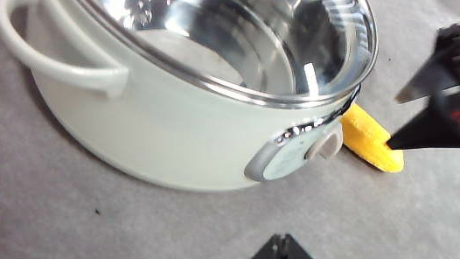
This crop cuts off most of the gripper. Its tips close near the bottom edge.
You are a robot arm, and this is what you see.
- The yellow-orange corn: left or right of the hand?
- Right, no doubt.
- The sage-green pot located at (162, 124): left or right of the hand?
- Left, no doubt.
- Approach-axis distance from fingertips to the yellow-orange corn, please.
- 30.0 cm forward.
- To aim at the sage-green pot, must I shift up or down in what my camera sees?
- That's a move up.
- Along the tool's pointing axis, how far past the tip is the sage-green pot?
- Close to 11.8 cm.
